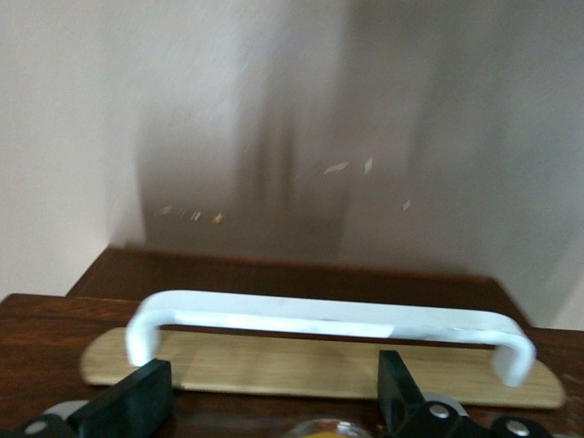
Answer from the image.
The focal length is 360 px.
Q: What's the z-distance of the surface at x=194, y=64 from the camera in cm?
A: Looking through the camera, the surface at x=194, y=64 is about 23.8 cm away.
Q: Compare the surface at x=423, y=192 with the surface at x=349, y=70: which one is closer to the camera?
A: In the comparison between the surface at x=423, y=192 and the surface at x=349, y=70, the closer to the camera is the surface at x=349, y=70.
Q: How far off is the surface at x=10, y=189 from whoever took this picture in cm?
A: In this image, the depth of the surface at x=10, y=189 is roughly 28.2 cm.
Q: What is the Euclidean distance between the surface at x=245, y=273 and the surface at x=194, y=64 in cm?
A: Straight-line distance, the surface at x=245, y=273 to the surface at x=194, y=64: 15.7 cm.
Q: Check: the surface at x=245, y=273 nearer than 10 cm to camera? (Y/N)
A: N
Q: The surface at x=470, y=307 is less than 20 cm from camera, true? (Y/N)
A: N
